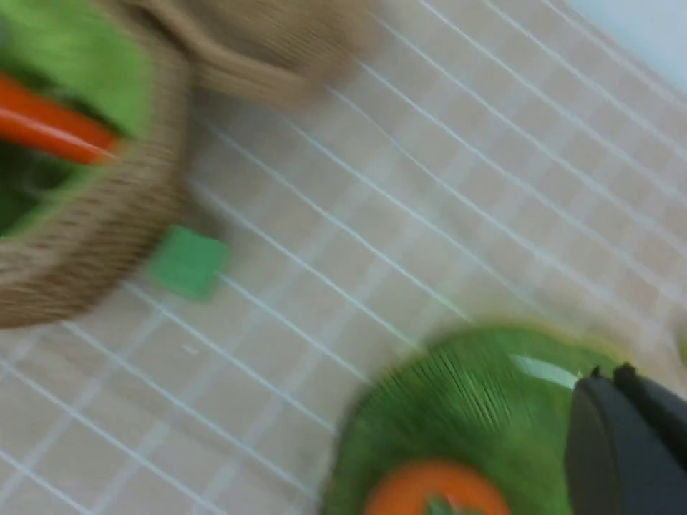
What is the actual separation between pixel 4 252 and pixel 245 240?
162mm

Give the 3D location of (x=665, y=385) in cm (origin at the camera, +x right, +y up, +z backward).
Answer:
(22.9, -9.1, -45.7)

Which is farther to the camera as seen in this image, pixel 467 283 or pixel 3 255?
pixel 467 283

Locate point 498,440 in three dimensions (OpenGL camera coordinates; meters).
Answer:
(0.103, -0.122, -0.426)

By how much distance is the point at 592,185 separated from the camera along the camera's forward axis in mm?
495

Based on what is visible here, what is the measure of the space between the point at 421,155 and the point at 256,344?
18.4 centimetres

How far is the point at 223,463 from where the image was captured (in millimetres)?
397

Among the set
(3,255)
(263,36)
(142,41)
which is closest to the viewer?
(3,255)

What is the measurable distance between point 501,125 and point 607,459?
0.441 metres

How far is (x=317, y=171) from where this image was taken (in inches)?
18.19

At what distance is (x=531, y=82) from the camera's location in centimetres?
51.4

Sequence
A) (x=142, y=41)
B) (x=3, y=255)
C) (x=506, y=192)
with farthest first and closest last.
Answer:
(x=506, y=192) > (x=142, y=41) > (x=3, y=255)

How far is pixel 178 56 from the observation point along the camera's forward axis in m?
0.377

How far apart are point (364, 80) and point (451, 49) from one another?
0.078 metres

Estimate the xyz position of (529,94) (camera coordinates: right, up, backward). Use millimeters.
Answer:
(146, 128, -510)

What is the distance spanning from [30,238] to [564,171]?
371mm

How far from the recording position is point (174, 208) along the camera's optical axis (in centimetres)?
40.0

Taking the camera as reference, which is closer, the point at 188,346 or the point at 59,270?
the point at 59,270

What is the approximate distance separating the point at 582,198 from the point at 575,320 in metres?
0.096

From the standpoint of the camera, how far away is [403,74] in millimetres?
497

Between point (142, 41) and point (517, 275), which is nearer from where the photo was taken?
point (142, 41)

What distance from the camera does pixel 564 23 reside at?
53.6 cm

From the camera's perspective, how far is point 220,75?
1.287 ft
